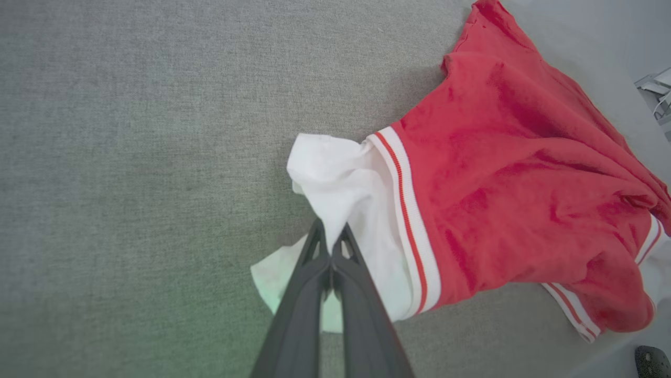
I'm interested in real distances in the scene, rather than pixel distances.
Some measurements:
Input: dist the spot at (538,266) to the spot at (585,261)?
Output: Estimated: 2.0 in.
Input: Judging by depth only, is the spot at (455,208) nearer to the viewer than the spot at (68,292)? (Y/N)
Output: N
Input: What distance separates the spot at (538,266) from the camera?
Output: 6.9 in, roughly.
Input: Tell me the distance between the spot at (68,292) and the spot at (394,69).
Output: About 9.9 in.
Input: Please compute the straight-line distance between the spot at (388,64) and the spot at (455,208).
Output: Just about 5.1 in.
